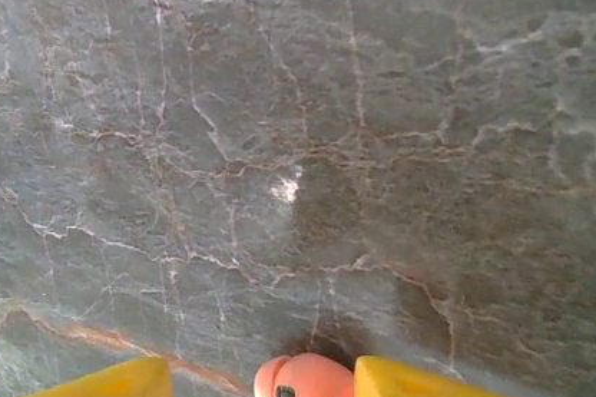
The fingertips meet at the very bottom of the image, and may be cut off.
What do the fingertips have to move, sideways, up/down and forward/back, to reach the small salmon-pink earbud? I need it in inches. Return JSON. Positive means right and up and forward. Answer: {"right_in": 0.3, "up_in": -0.3, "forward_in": 0.2}
